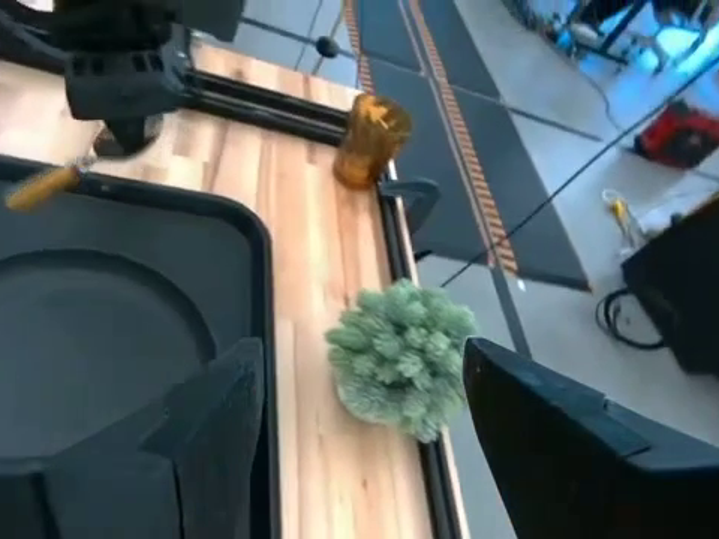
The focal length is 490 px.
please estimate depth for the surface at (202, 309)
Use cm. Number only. 49.8
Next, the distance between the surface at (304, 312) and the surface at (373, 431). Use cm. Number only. 15.1
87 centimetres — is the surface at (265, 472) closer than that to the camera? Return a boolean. True
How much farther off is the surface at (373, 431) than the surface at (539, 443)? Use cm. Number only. 42.0
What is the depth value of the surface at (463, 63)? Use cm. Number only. 363.2
